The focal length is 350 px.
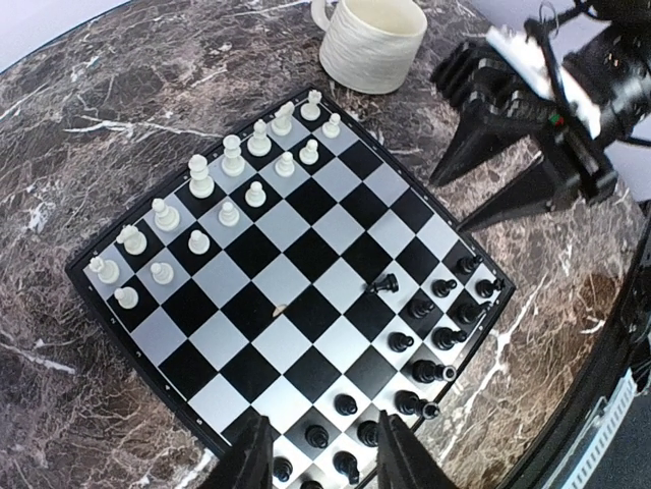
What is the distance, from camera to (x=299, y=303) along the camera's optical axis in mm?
255

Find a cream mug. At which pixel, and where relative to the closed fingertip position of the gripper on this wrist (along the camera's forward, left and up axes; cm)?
(371, 41), offset (18.9, -4.8, 24.2)

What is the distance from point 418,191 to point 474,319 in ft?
0.41

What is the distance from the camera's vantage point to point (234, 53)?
0.34 m

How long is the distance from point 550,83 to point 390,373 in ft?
0.72

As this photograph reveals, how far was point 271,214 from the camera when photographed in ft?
0.89

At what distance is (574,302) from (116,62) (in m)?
0.59

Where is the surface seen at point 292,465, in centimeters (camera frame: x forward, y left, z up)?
(21.8, 1.7, -15.8)

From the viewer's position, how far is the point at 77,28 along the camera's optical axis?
315 millimetres

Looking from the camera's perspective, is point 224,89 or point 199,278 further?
point 224,89

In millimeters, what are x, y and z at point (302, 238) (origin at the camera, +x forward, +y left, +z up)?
(270, 11, 5)

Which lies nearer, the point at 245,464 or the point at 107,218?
the point at 245,464

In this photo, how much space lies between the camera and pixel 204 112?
1.009ft

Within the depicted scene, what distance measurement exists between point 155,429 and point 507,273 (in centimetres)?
34.8

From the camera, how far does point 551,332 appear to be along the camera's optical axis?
12.16 inches

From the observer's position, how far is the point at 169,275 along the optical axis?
236 millimetres

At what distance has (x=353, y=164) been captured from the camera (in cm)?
29.9

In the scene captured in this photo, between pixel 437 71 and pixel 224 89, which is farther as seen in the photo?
pixel 224 89
